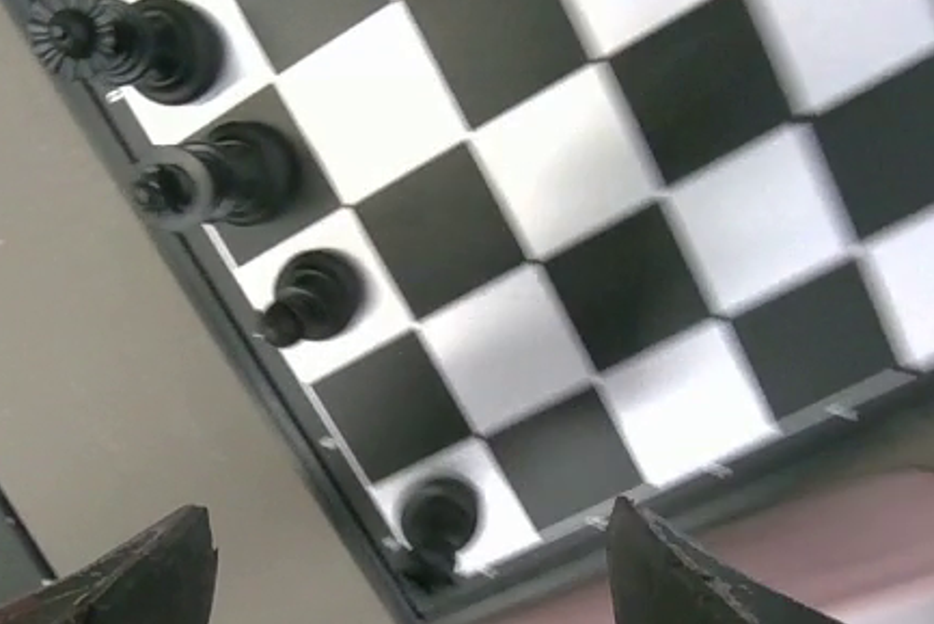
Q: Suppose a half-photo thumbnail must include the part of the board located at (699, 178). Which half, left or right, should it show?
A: Right.
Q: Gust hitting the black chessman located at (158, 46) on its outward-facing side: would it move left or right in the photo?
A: Right.
